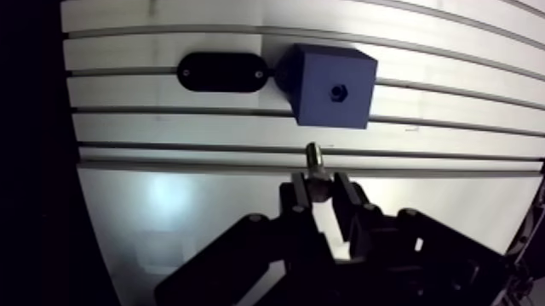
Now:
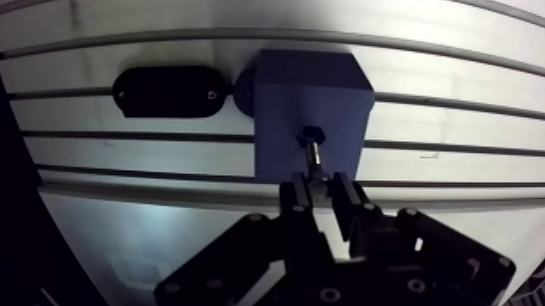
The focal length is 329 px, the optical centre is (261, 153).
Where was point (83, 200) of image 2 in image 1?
[124, 173]
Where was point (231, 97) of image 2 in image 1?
[272, 78]
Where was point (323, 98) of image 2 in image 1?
[346, 65]
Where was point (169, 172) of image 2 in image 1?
[209, 146]
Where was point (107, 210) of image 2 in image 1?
[146, 183]
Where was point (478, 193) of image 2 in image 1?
[452, 164]
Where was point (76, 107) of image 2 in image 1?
[136, 84]
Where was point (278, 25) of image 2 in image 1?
[308, 26]
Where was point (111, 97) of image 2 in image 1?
[174, 75]
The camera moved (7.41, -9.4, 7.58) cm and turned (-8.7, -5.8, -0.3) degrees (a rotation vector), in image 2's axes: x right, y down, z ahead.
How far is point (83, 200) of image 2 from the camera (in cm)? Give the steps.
Match in image 1: (124, 173)
Lens distortion: too large to triangulate
Depth ≈ 35.2 cm
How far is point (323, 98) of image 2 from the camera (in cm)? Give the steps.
Match in image 1: (346, 65)
Lens distortion: too large to triangulate
Depth ≈ 19.9 cm
